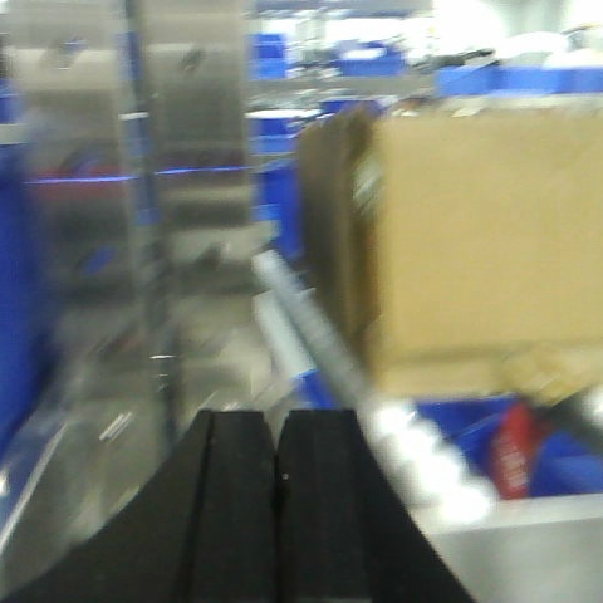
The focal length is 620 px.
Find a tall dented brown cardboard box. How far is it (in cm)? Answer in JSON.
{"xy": [481, 239], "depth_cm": 39.9}
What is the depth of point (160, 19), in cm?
28.4
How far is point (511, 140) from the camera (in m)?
0.391
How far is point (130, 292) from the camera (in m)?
0.324
